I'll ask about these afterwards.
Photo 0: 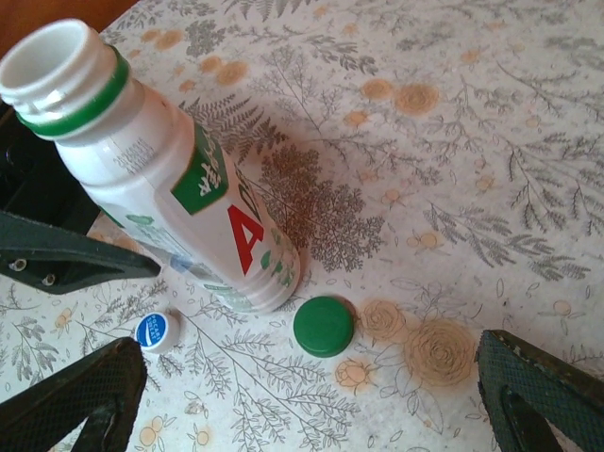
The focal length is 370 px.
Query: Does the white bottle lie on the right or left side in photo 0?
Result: left
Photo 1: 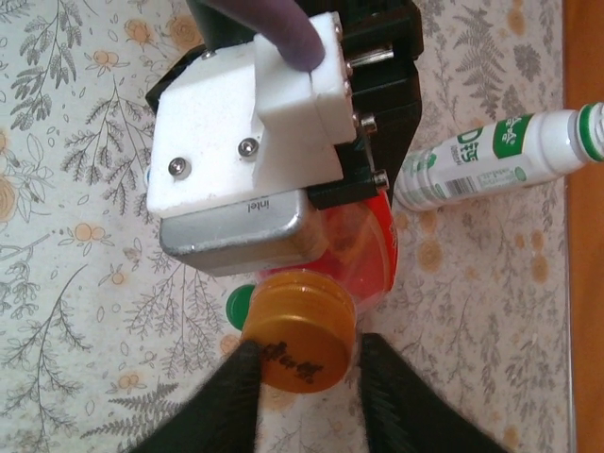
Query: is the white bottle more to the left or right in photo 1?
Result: right
